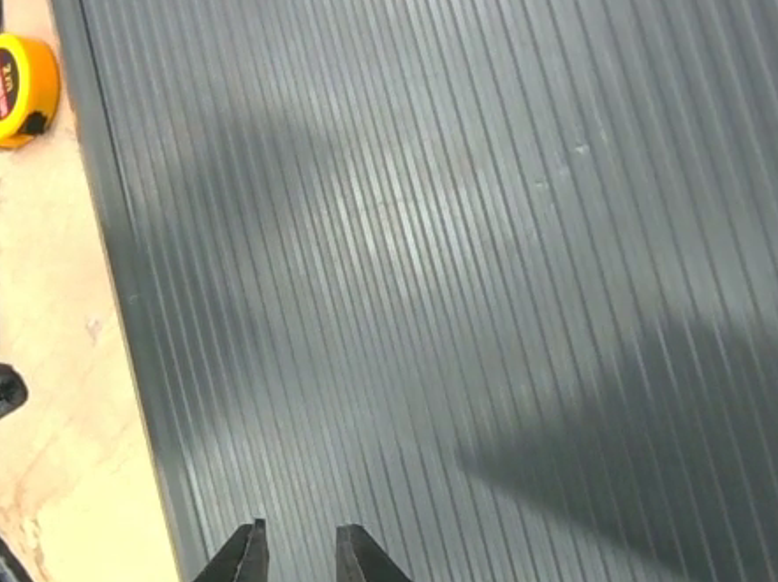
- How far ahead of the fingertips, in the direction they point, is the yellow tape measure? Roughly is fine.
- 33 cm
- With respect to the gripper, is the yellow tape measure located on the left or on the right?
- left
